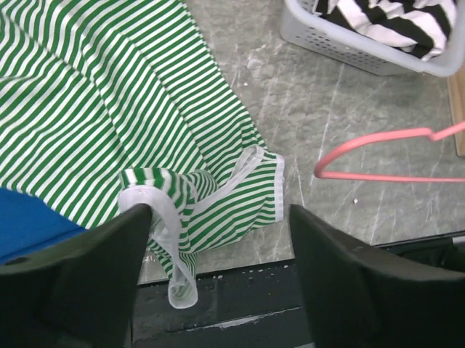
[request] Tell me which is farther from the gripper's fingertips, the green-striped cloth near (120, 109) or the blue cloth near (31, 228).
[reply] the blue cloth
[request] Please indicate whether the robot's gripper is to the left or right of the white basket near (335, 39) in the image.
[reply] left
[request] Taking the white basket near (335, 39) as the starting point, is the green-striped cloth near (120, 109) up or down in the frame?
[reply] down
